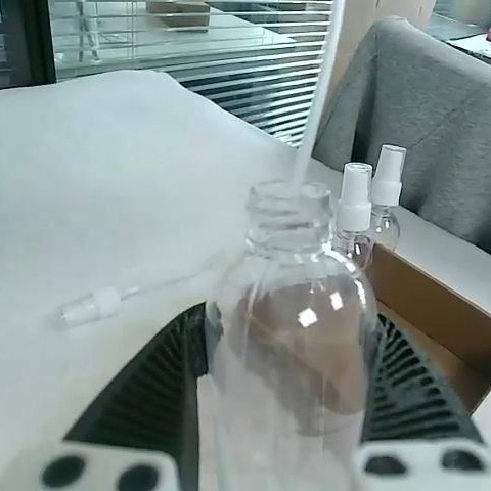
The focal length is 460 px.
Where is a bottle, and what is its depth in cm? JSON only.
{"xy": [292, 319], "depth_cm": 11.1}
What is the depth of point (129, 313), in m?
0.357
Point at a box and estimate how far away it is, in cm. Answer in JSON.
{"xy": [472, 347], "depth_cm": 39.5}
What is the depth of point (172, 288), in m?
0.390
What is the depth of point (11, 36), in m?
0.708
